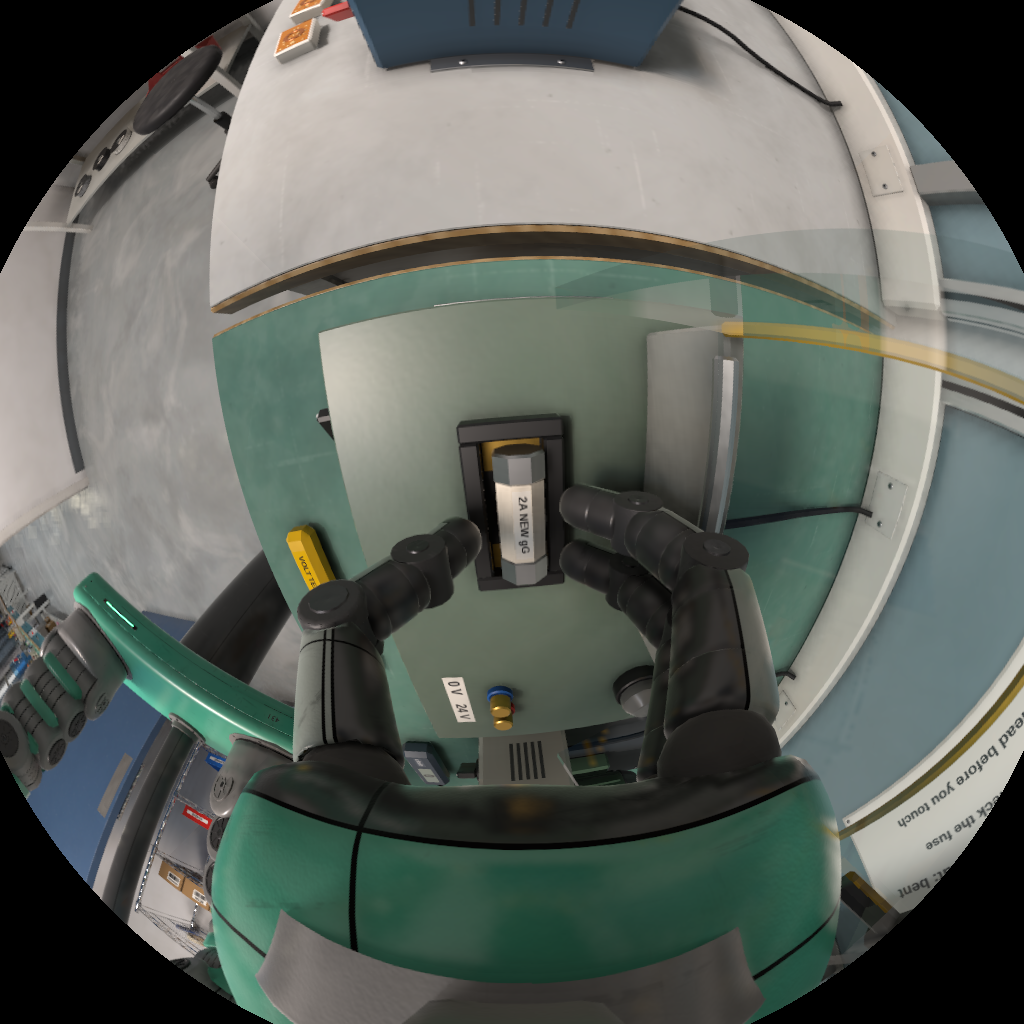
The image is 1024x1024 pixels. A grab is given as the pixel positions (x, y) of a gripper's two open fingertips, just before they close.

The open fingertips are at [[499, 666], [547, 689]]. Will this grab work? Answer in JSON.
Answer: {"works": false, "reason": "misses"}

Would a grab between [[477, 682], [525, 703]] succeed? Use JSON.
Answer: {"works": true}

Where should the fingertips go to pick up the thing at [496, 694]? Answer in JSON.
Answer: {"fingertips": [[472, 691], [527, 698]]}

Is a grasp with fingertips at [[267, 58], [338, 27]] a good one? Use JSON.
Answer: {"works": true}

